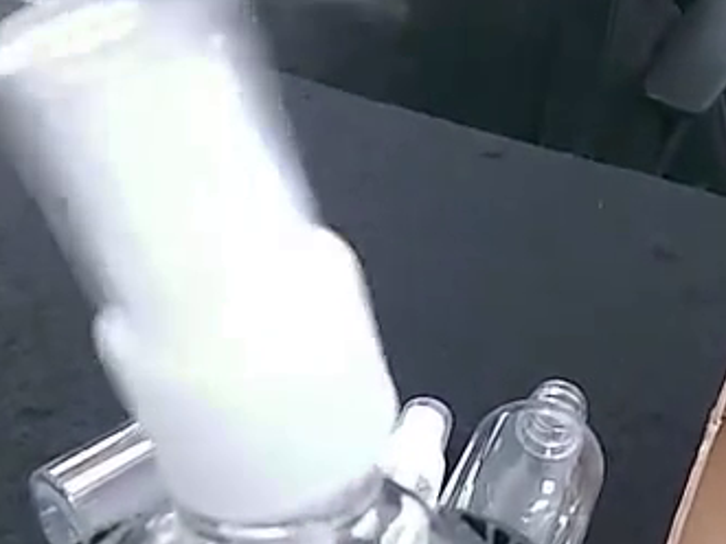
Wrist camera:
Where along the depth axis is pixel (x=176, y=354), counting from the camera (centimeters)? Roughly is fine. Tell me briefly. From the lens, pixel (x=176, y=354) is about 9 cm away.
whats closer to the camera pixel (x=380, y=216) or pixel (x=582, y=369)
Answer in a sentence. Looking at pixel (x=380, y=216) and pixel (x=582, y=369), what sits nearer the lens is pixel (x=582, y=369).
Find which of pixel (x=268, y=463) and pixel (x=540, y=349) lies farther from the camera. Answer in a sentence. In terms of distance to the camera, between pixel (x=268, y=463) and pixel (x=540, y=349) the larger belongs to pixel (x=540, y=349).
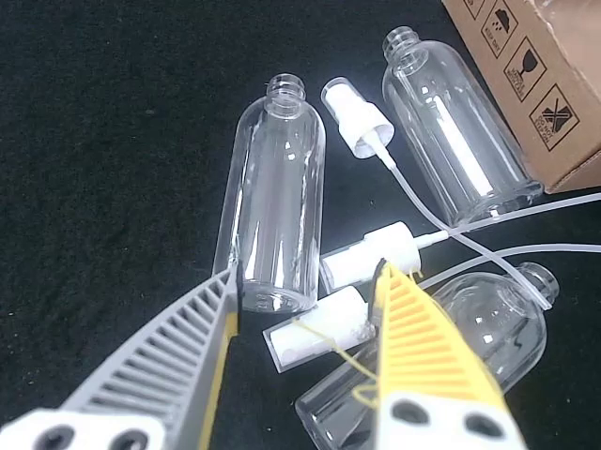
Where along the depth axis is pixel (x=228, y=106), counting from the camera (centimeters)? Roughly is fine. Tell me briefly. From the lens, pixel (x=228, y=106) is about 24 cm away.
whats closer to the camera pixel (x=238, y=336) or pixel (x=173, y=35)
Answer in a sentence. Looking at pixel (x=238, y=336) and pixel (x=173, y=35), what sits nearer the lens is pixel (x=238, y=336).
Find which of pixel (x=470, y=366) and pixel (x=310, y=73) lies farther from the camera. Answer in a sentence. In terms of distance to the camera, between pixel (x=470, y=366) and pixel (x=310, y=73) the larger belongs to pixel (x=310, y=73).
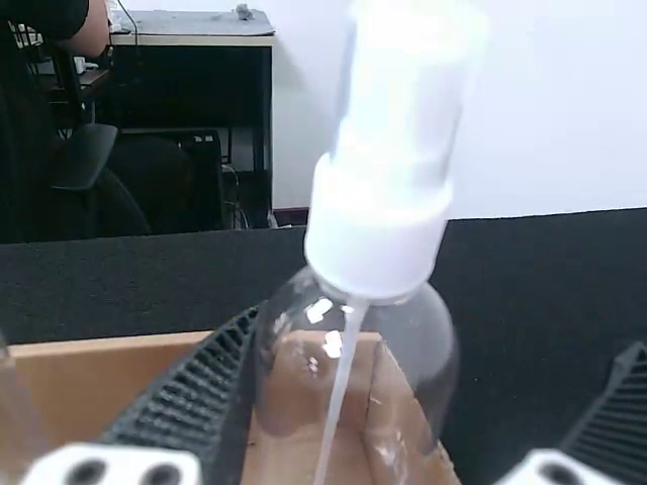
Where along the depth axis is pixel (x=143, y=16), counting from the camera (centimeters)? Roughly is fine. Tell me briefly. From the lens, pixel (x=143, y=16) is about 151 cm away.
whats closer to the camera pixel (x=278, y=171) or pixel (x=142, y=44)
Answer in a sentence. Looking at pixel (x=278, y=171) and pixel (x=142, y=44), what sits nearer the lens is pixel (x=142, y=44).
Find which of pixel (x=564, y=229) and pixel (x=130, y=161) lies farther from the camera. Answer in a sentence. In terms of distance to the camera, between pixel (x=564, y=229) and pixel (x=130, y=161) the larger belongs to pixel (x=130, y=161).
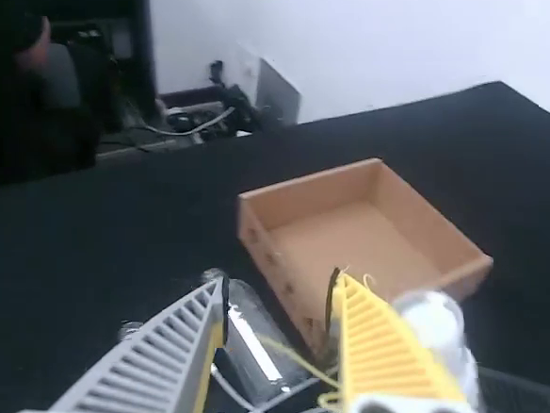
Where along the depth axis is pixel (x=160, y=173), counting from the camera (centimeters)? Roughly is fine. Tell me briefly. From the lens, pixel (x=160, y=173) is about 53 cm away.
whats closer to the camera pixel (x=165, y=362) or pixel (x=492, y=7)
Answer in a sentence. Looking at pixel (x=165, y=362) and pixel (x=492, y=7), what sits nearer the lens is pixel (x=165, y=362).
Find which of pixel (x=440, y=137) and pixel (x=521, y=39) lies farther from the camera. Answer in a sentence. In terms of distance to the camera, between pixel (x=440, y=137) and pixel (x=521, y=39) the larger belongs to pixel (x=521, y=39).
